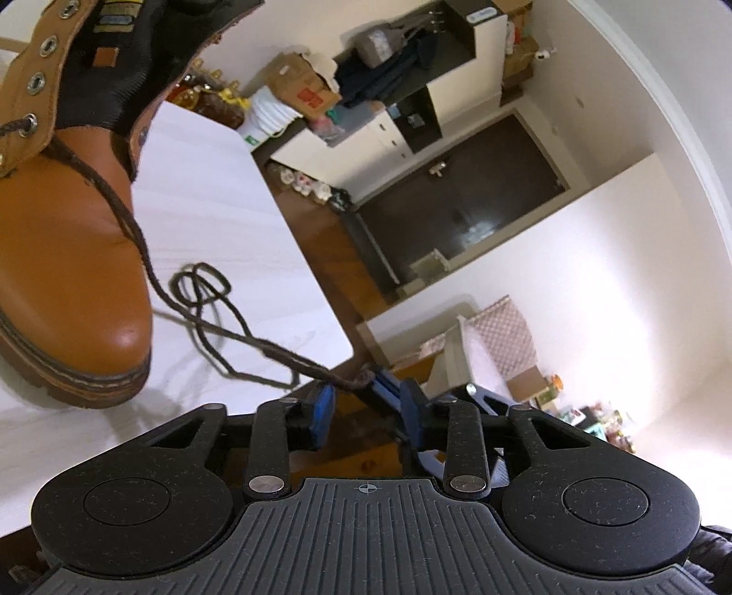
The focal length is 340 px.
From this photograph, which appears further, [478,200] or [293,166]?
[478,200]

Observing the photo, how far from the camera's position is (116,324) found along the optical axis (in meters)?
0.126

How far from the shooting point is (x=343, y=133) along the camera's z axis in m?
2.273

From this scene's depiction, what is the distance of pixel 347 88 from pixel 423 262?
171.1cm

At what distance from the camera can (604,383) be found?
1.763 meters

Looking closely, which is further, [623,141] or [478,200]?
[478,200]

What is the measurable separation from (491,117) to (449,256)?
1.624 m

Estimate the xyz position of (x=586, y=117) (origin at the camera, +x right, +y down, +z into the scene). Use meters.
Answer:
(1.842, -1.544, 2.117)

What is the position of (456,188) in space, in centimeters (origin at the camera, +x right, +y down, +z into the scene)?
(94.3, -119.9, 341.4)

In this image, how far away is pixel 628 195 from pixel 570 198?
59.85 inches

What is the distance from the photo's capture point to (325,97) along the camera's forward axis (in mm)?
1814

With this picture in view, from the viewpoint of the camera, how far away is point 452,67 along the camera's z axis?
2.016m

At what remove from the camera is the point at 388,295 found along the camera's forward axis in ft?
10.770

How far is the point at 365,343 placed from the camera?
7.305 ft

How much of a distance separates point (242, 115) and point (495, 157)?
2672mm

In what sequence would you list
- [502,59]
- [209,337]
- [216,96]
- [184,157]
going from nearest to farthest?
1. [209,337]
2. [184,157]
3. [216,96]
4. [502,59]

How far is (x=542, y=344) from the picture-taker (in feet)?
6.153

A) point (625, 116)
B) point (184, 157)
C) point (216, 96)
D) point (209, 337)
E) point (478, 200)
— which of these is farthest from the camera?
point (478, 200)

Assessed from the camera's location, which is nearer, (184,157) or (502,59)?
(184,157)

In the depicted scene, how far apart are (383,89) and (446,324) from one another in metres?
1.690

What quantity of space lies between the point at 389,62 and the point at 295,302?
7.518 ft

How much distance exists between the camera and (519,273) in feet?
6.171

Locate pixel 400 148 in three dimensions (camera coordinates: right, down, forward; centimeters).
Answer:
(30.8, -144.2, 297.5)
